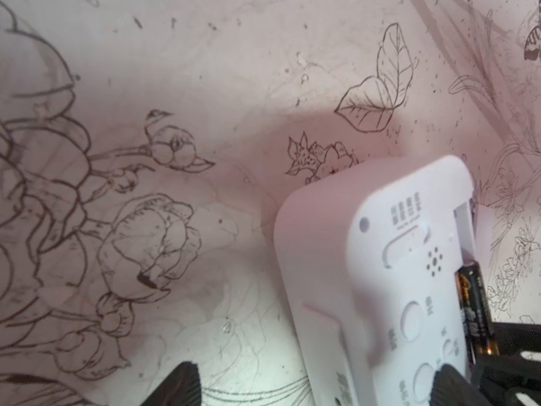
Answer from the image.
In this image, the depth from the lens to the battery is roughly 135 mm.
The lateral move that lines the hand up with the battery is 64 mm right.
